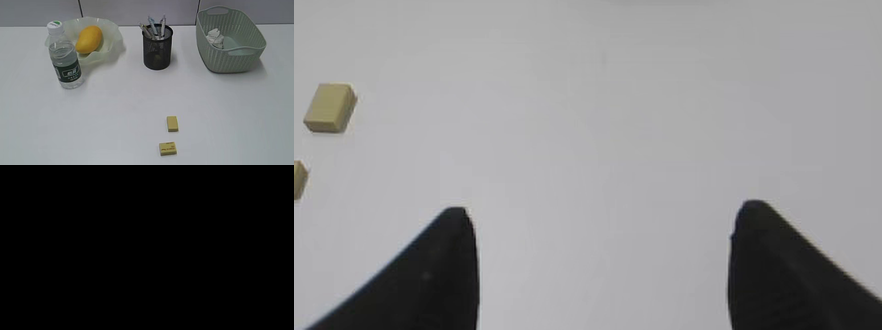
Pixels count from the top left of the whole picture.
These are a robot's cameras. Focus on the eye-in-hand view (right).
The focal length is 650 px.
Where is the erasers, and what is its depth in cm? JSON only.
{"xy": [329, 107], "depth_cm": 42.1}
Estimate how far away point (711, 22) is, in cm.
47.5
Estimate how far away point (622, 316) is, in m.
0.34
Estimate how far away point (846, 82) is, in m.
0.43
